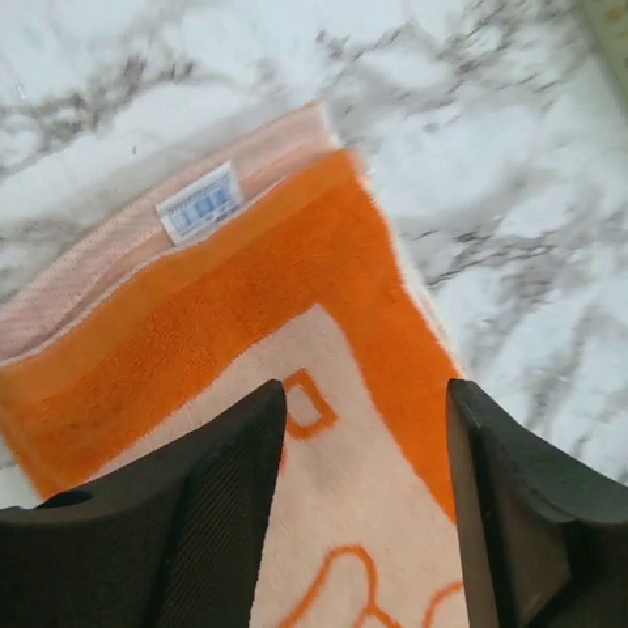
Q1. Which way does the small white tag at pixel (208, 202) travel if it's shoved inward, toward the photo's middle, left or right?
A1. Right.

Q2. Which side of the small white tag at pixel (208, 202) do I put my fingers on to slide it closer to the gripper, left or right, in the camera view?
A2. Left.

